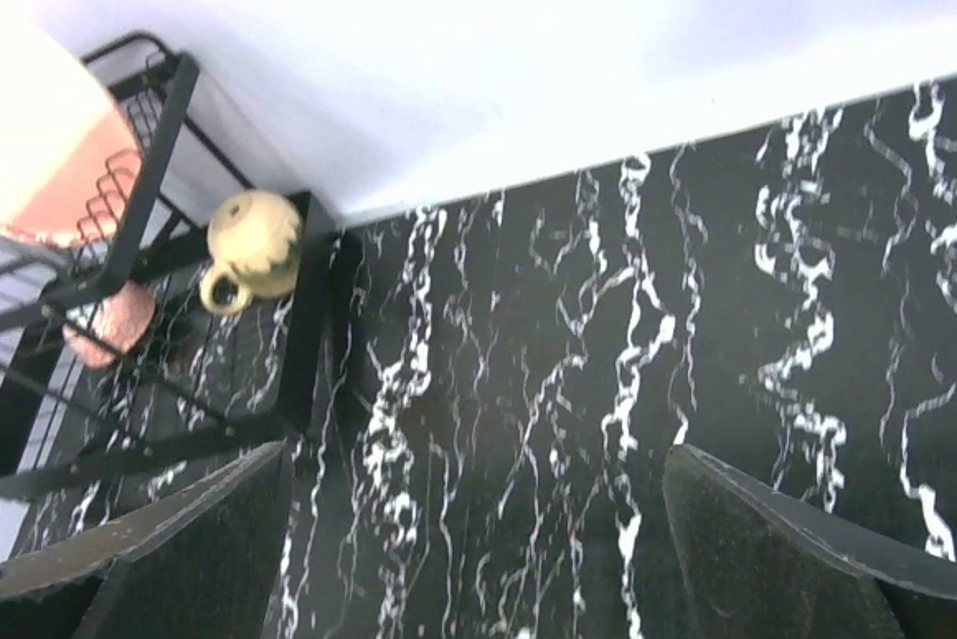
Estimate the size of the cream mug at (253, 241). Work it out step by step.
Actual size: about 12.3 cm
Endpoints: (244, 306), (261, 190)
Size in the image = sqrt((261 - 244)^2 + (306 - 190)^2) = 117 px
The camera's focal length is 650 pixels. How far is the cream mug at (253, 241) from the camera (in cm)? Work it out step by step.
Distance from the camera = focal length * actual size / size in the image = 650 * 12.3 / 117 = 68.3 cm
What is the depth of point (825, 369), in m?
0.43
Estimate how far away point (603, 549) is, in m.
0.45
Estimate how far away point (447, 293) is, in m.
0.61
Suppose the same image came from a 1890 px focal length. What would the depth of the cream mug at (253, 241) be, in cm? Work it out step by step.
Distance from the camera = focal length * actual size / size in the image = 1890 * 12.3 / 117 = 198.7 cm
